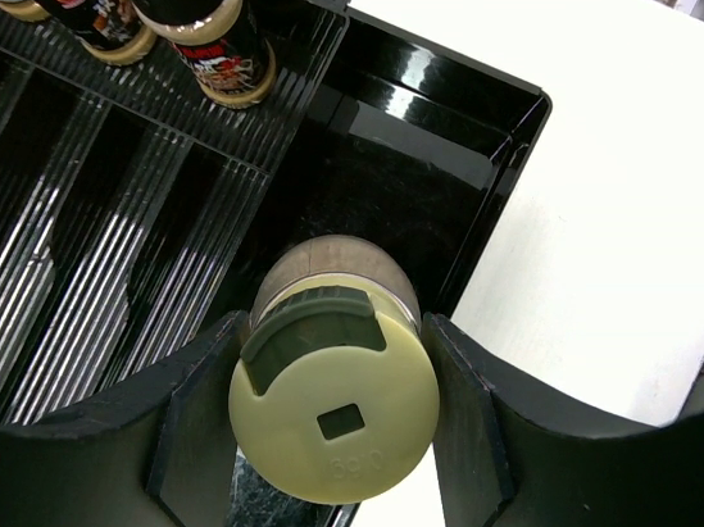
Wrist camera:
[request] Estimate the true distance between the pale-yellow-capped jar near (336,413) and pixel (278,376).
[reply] 1.4 cm
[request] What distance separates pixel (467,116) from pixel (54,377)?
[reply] 23.9 cm
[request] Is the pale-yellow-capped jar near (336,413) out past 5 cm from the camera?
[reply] yes
